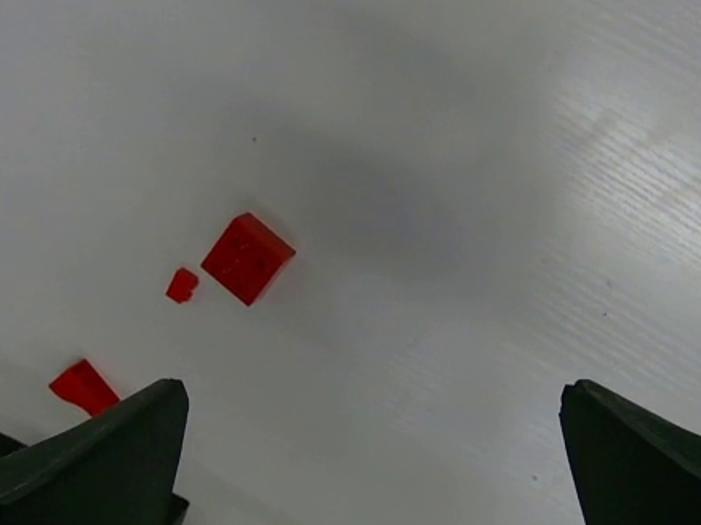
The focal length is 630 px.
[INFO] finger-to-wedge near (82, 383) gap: 25.8 cm
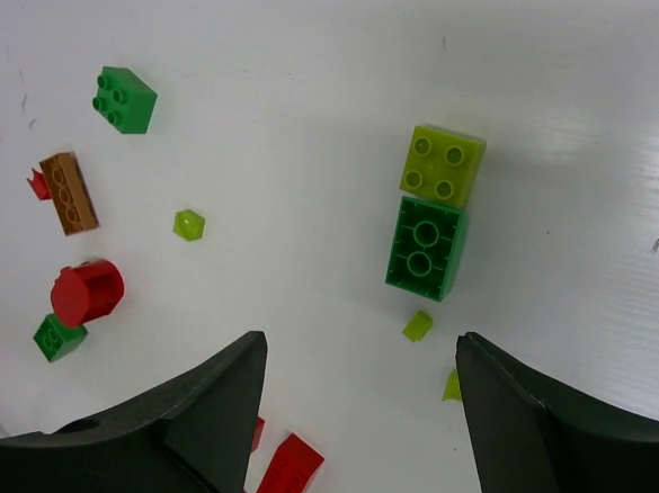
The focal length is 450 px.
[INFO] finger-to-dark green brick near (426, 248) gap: 8.9 cm
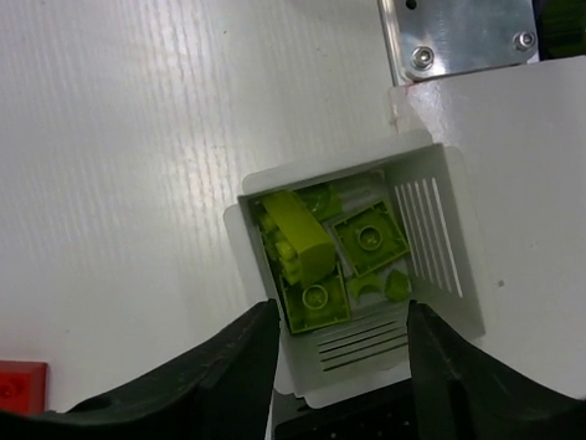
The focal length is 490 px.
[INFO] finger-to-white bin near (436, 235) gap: 7.5 cm
